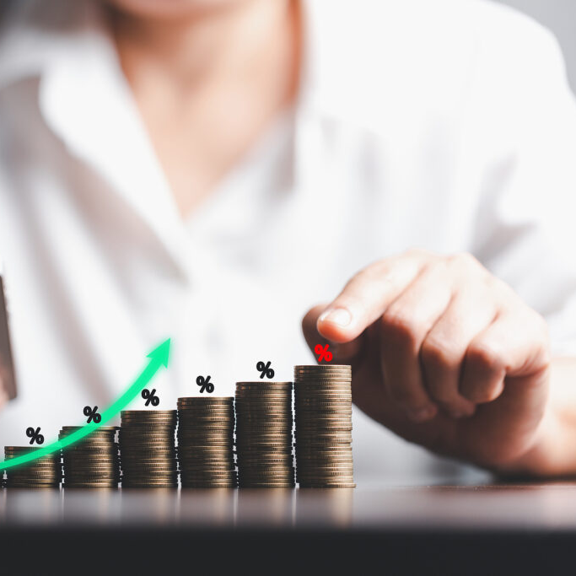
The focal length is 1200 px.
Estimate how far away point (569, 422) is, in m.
0.585
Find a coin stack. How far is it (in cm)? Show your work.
Pixel: (324, 426)
Edge pixels: (321, 366), (325, 487)
Size in pixels = √((325 − 321)² + (487 − 366)²) = 121 px
Real size ≈ 4.7 cm
Distance = focal length × real size ÷ size in pixels = 1200 × 4.7 ÷ 121 = 46.6 cm
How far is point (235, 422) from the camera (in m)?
0.476
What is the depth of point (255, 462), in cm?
46.3
